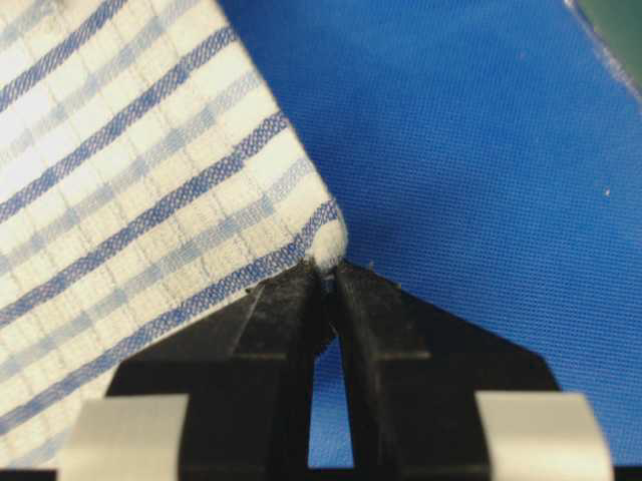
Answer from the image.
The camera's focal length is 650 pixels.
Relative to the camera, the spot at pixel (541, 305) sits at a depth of 7.8 inches.
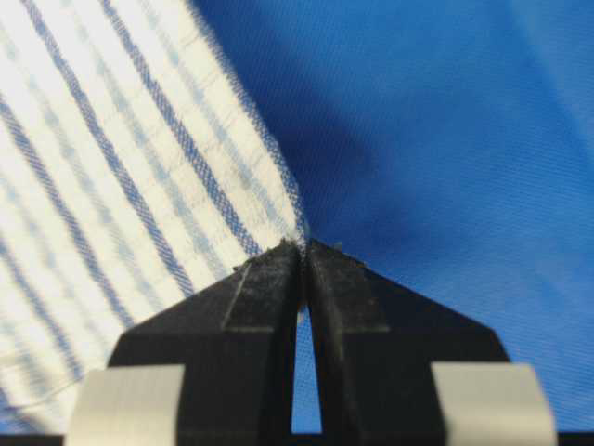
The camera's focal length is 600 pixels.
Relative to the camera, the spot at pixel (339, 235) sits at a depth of 7.8 inches.
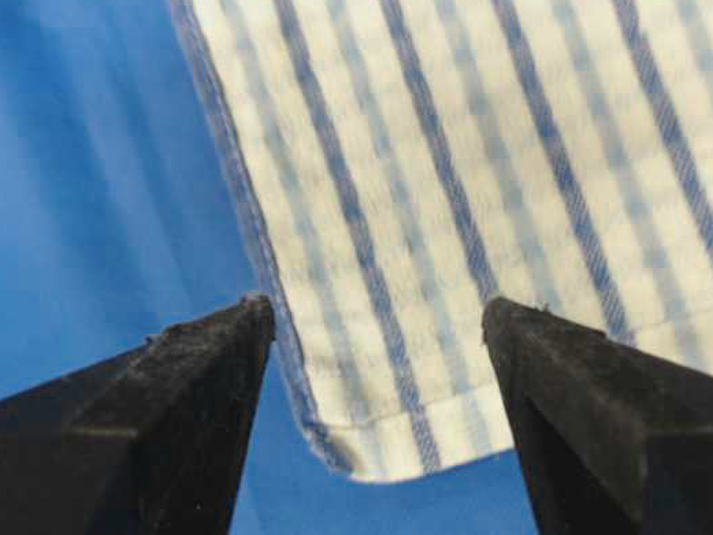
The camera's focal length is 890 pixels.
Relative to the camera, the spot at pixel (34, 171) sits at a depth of 9.9 inches.
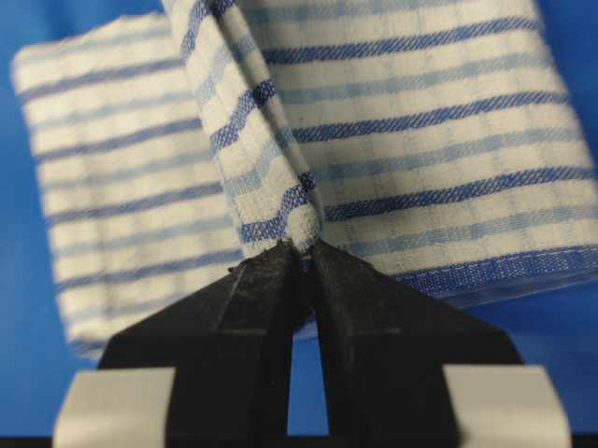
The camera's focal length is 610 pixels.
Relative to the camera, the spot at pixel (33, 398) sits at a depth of 8.8 inches.
